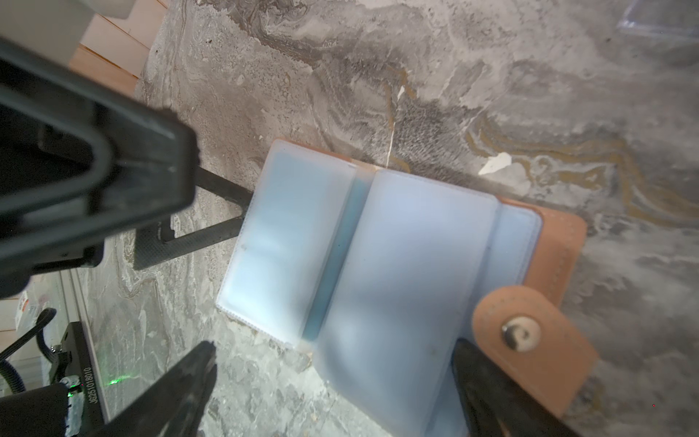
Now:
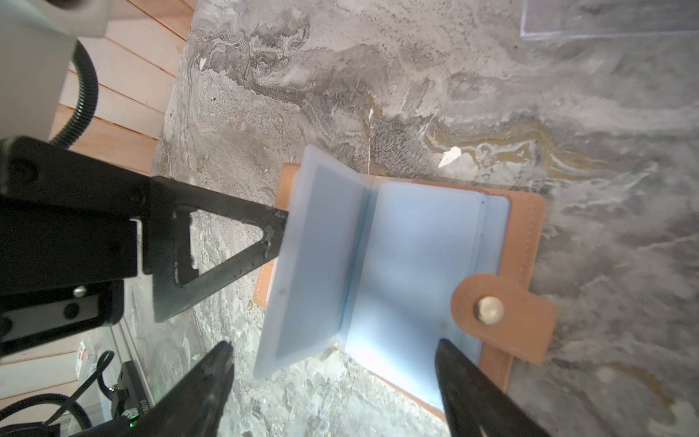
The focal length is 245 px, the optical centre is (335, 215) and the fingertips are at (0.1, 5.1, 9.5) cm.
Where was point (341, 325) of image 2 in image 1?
[318, 335]
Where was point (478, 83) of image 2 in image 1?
[549, 78]
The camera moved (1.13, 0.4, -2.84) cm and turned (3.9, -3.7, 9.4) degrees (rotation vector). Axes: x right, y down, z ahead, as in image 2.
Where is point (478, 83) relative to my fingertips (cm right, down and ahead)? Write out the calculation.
Match in image 1: (549, 78)
Lens distortion: small
With the camera's turn undone = (549, 78) rotated by (-3.9, 3.7, -9.4) degrees = (544, 58)
Disparity in x = 544 - 478 = 66 px
Pixels from centre = 544 - 335 = 209 px
Depth = (focal length * move right - pixels from centre * move ahead) / disparity = (245 * 1.13 - 209 * (-2.84)) / 66 = (276.85 - (-593.56)) / 66 = 870.41 / 66 = 13.2 cm
Right of the camera ~ 7.8 cm
Down from the camera ~ -6.7 cm
Offset = (right, down, depth) - fingertips = (7.8, -6.7, 13.2) - (0.1, 5.1, 9.5) = (7.7, -11.8, 3.7) cm
Between the fingers? no
